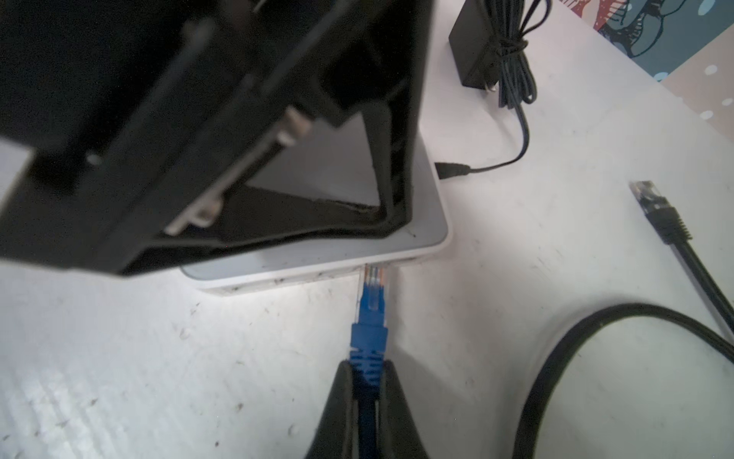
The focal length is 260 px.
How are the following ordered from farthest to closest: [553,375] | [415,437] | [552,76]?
[552,76], [553,375], [415,437]

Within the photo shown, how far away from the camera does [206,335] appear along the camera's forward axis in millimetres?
94

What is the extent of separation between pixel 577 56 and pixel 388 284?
291mm

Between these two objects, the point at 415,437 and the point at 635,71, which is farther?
the point at 635,71

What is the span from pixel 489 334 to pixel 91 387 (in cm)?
14.9

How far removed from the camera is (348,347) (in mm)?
103

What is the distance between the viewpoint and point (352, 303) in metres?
0.110

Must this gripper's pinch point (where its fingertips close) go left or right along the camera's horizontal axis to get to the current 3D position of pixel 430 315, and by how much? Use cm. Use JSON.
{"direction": "right", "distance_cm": 3.0}

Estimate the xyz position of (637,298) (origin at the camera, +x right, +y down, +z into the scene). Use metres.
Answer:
(0.155, 0.039, 0.147)

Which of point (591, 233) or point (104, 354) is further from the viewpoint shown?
point (591, 233)

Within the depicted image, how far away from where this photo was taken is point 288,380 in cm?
9.4

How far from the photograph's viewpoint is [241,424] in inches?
3.40

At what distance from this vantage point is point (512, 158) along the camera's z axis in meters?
0.168

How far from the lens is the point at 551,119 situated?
196mm

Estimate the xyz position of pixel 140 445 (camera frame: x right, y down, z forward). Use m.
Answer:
(-0.070, 0.063, 0.079)

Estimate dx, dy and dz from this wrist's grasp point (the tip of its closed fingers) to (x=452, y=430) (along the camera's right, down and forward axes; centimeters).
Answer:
(3.5, 2.4, 0.6)

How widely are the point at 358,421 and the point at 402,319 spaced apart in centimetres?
4.1

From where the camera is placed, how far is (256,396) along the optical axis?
90 millimetres

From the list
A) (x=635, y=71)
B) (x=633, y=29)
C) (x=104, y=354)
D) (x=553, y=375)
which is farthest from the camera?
(x=633, y=29)

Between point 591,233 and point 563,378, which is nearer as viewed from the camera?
point 563,378

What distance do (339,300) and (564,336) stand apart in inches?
4.12

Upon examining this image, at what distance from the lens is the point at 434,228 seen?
10.7 centimetres

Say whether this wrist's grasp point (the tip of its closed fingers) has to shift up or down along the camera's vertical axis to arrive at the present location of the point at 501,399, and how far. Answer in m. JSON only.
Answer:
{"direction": "down", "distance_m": 0.018}

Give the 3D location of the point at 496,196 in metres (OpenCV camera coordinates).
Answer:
(0.077, -0.016, 0.151)

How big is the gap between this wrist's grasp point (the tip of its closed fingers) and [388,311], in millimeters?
26

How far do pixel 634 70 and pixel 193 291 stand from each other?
418 millimetres

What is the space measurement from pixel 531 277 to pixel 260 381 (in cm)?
13.5
